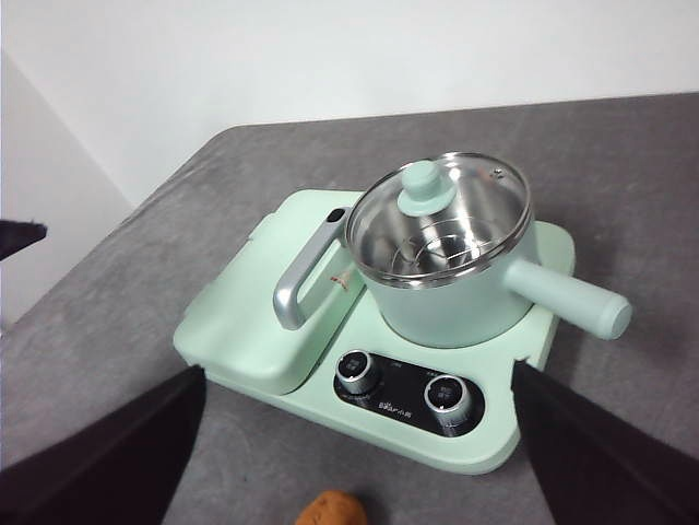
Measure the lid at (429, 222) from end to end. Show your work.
Real size ≈ 15.0 cm
Opposite edges: (353, 254), (526, 183)
Size in the image = √((526 − 353)² + (254 − 183)²) = 187 px
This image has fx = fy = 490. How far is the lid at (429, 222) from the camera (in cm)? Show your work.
Distance = focal length × real size / size in the image = 490 × 15.0 / 187 = 39.3 cm
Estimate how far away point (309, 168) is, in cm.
84.7
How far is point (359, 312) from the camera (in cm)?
48.4
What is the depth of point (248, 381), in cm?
45.2
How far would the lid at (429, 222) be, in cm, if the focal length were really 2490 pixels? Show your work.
Distance = focal length × real size / size in the image = 2490 × 15.0 / 187 = 199.7 cm
